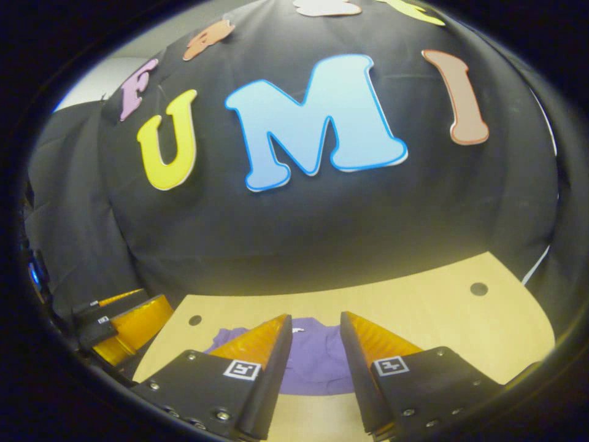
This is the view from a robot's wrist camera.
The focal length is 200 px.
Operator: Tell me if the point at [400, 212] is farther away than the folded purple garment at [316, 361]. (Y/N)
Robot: Y
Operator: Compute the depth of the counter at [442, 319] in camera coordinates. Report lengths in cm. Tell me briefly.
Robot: The depth is 24.5 cm.
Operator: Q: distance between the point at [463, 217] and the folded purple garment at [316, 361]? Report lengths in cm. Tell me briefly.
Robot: About 46.0 cm.
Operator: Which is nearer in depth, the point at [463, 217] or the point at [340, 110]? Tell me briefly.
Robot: The point at [340, 110] is the nearer one.
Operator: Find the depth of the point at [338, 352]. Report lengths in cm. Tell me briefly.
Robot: Somewhere near 25.5 cm.
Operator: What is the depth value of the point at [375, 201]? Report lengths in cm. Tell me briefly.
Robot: Its depth is about 34.9 cm.
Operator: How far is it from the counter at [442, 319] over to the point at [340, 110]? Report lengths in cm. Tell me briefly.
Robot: Somewhere around 47.0 cm.
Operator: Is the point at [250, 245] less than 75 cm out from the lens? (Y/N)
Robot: Y
